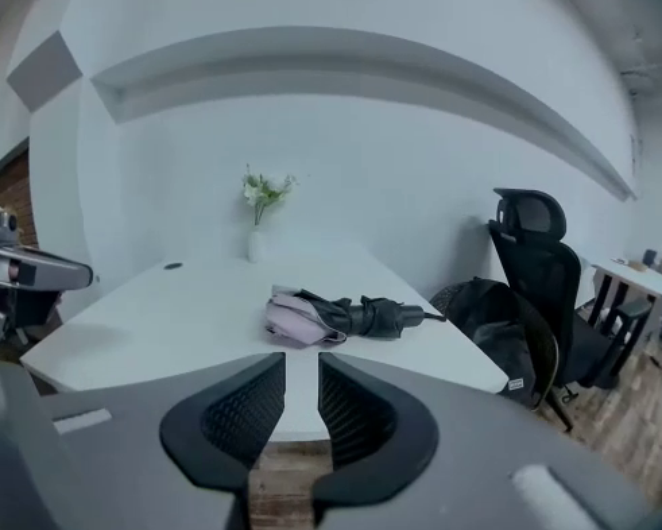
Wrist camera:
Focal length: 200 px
Where along the depth axis is the spot at pixel (170,269), counting from the camera? (Unit: centimeters) No need to be exact. Write numbers in words.

fifty-five centimetres

What's the additional depth of the spot at pixel (465,274) compared with the spot at pixel (289,82)? (Unit: centimeters) No need to be exact. Write numbers in words.

thirty-seven centimetres

Q: distance between the spot at pixel (375,236) and the spot at pixel (465,274)? (Unit: centimeters) No need to be exact. Write numbers in words.

fifty-two centimetres

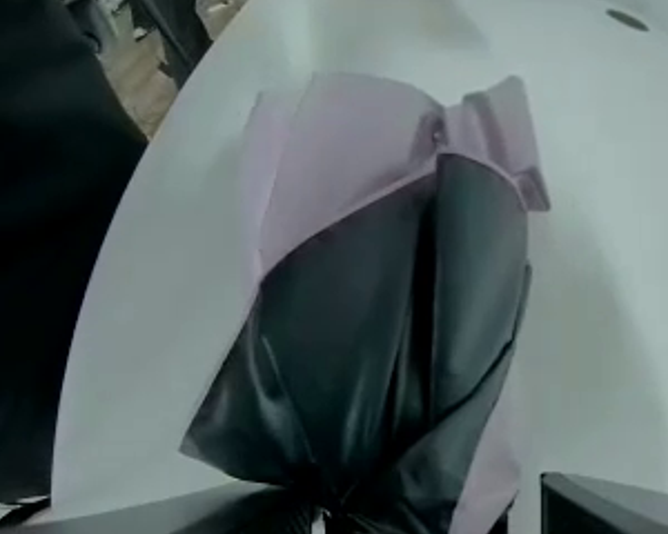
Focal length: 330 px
Where along the depth axis is the spot at pixel (128,477), counting from the camera? (Unit: centimeters) No need to be exact. Write numbers in words.

twelve centimetres

What's the additional depth of the spot at pixel (239,34) compared with the spot at pixel (562,41)? (Unit: centimeters) No need to be exact. Write numbers in words.

seven centimetres

Q: distance between the spot at pixel (239,34) and the spot at pixel (355,314)? (Unit: centimeters) No need to be exact. Write numbers in words.

thirty-eight centimetres

